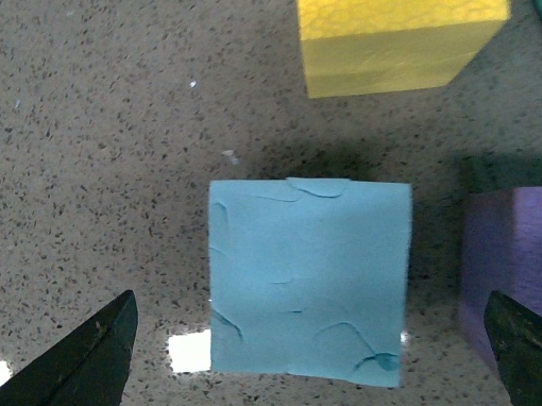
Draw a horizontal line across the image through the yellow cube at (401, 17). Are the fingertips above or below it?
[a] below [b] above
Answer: [a] below
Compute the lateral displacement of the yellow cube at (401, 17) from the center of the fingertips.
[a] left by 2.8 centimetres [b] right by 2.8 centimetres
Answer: [b] right by 2.8 centimetres
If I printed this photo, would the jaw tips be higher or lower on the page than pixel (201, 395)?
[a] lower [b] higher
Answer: [b] higher
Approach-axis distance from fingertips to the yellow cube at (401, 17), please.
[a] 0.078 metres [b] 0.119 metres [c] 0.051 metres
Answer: [c] 0.051 metres
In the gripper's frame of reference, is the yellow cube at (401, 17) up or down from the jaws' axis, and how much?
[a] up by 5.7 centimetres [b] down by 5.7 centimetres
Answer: [a] up by 5.7 centimetres
